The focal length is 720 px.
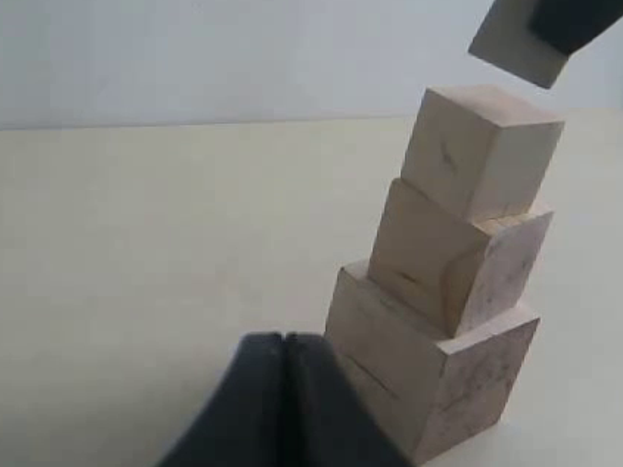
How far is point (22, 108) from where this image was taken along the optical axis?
0.68m

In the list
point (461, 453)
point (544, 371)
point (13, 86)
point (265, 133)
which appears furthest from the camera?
point (265, 133)

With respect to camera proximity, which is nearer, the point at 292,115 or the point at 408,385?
the point at 408,385

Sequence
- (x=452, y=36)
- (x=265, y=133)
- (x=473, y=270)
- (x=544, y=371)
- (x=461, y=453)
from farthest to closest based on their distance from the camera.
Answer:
(x=452, y=36)
(x=265, y=133)
(x=544, y=371)
(x=461, y=453)
(x=473, y=270)

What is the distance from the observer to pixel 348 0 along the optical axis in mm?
780

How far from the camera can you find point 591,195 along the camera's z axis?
30.57 inches

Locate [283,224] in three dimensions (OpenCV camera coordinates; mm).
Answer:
(-23, -7, 602)

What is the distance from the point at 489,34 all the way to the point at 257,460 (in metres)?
0.28

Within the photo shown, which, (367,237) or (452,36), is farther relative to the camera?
(452,36)

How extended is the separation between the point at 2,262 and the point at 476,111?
334 mm

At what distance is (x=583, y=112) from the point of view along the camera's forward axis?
105.1 cm

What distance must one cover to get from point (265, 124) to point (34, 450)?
502mm

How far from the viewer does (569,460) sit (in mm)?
419

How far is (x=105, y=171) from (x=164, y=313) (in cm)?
21.0

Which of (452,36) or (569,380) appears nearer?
(569,380)

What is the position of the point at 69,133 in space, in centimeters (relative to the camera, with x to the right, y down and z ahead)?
(-23.4, -9.7, 69.0)

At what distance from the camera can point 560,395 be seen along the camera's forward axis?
468 mm

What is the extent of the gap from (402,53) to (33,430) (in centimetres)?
62.8

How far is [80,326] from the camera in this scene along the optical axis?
44.5 centimetres

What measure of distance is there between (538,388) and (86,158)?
0.42m

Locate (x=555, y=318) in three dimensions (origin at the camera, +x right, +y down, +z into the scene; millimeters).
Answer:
(179, 62, 546)

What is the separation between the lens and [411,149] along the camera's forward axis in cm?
36.2

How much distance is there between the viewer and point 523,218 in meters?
0.36
